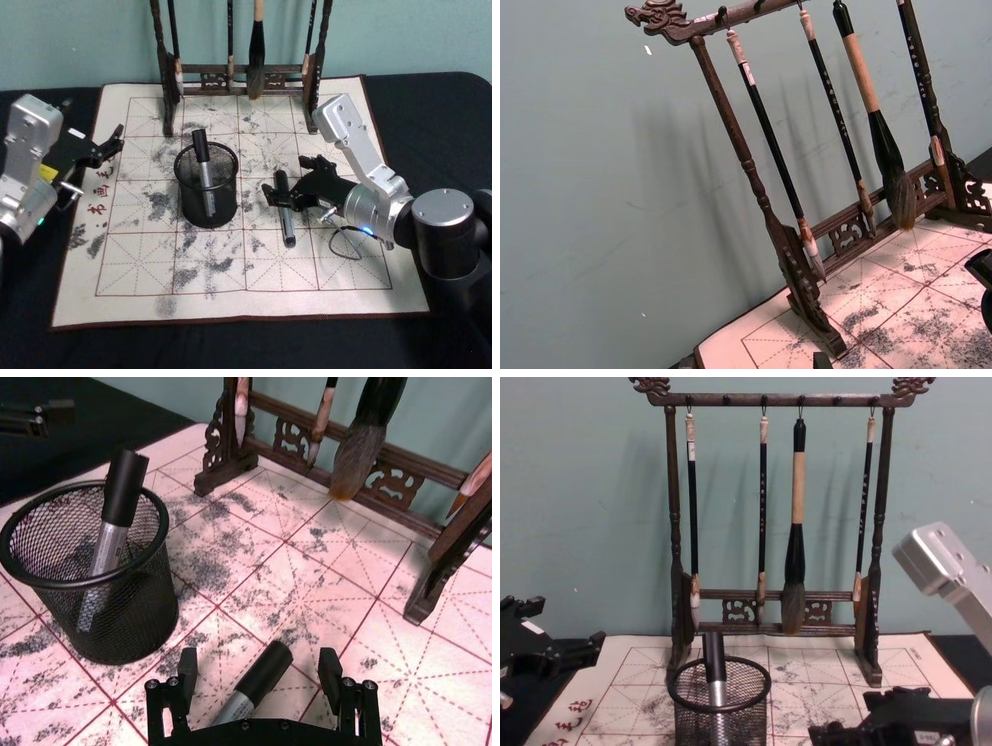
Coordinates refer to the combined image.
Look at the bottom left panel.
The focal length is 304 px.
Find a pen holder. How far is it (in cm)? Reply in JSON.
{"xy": [55, 595], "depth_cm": 15.8}
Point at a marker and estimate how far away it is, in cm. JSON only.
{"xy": [257, 678], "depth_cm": 20.2}
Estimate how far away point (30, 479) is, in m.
0.358
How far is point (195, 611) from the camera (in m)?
0.251
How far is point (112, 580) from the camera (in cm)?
15.1
